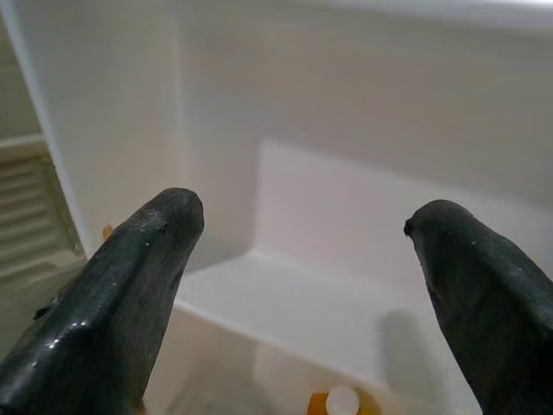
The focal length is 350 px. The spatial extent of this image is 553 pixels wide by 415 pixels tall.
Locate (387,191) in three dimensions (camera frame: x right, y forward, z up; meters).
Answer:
(0.067, 0.207, 0.006)

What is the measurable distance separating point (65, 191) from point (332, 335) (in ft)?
0.591

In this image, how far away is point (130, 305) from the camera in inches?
2.45

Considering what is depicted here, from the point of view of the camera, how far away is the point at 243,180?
0.246 m

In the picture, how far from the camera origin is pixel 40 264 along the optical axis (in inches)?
17.15

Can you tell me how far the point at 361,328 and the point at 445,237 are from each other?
157 mm

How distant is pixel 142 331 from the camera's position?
67mm

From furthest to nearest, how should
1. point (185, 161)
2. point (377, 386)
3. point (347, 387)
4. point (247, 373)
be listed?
point (247, 373) → point (347, 387) → point (185, 161) → point (377, 386)

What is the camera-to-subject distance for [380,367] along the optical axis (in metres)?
0.203

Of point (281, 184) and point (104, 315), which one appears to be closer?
point (104, 315)

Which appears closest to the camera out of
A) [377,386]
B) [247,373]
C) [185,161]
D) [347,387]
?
[377,386]

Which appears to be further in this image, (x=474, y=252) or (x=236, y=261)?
(x=236, y=261)

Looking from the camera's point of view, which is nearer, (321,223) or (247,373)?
(321,223)

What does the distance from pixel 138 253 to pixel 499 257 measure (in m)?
0.070

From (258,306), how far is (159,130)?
13.4 cm

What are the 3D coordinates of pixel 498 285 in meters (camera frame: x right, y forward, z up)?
(0.042, 0.065, -0.016)

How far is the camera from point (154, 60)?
20.2 centimetres

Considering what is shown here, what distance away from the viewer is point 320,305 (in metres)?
0.235

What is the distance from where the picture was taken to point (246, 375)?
1.426ft

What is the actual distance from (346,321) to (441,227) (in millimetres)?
158

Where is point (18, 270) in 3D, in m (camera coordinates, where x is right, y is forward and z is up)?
(-0.317, 0.424, -0.084)

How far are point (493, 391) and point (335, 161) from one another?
0.158 m

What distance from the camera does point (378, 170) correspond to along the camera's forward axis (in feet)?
0.666
